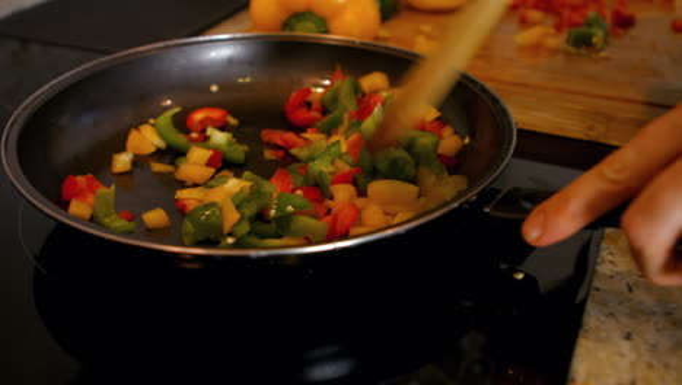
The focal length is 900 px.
1. What's the length of the vector from the pan handle located at (531, 200) to the red bell pepper piece located at (283, 139)?
Close to 0.206m.
2. What's the length of the vector from the surface at (535, 48) to the surface at (614, 196)?
Close to 0.374m.
3. What's the length of the vector from the surface at (518, 304) to the surface at (388, 314)?
Close to 0.068m.
4. What is the depth value of the pan handle located at (531, 200)?
It's roughly 0.442m from the lens.
5. Work out how far the surface at (535, 48) is from the camera's viewpoint.
It's about 0.747m away.
6. In this picture, how far from the camera is the red bell pepper piece located at (283, 139)?
Its depth is about 0.595m.
